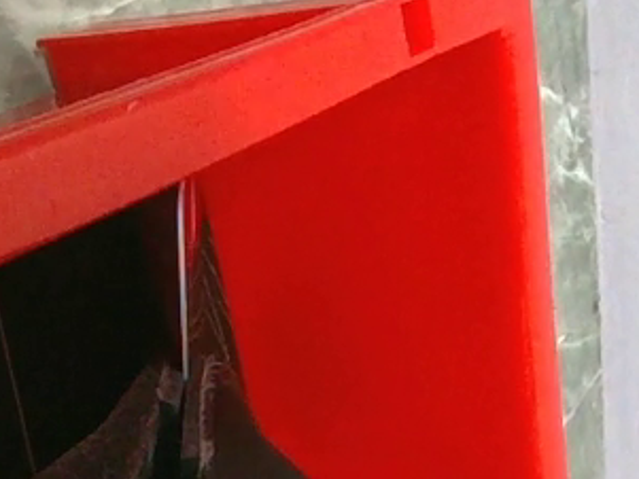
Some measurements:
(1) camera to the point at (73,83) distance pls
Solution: About 15.7 cm.
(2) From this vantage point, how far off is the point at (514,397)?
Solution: About 17.0 cm.
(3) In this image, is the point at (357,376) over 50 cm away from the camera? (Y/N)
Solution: N.
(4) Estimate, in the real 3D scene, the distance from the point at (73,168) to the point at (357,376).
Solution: About 11.4 cm.
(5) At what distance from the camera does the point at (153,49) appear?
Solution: About 14.1 cm.
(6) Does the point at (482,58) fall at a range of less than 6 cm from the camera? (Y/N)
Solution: N.
